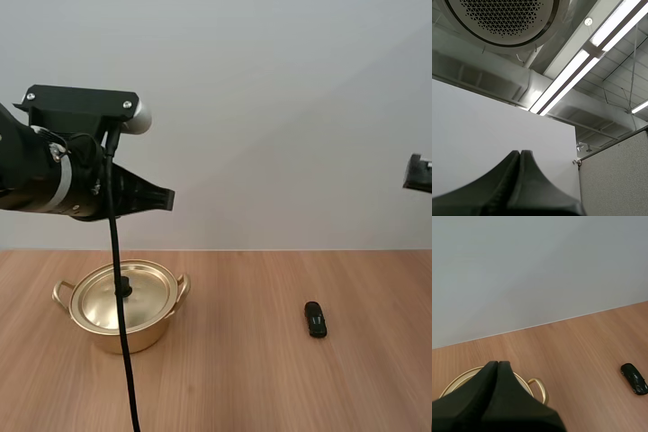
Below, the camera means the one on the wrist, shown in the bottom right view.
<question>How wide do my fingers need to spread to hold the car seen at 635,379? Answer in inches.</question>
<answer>1.1 inches</answer>
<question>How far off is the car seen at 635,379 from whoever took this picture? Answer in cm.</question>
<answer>36.1 centimeters</answer>
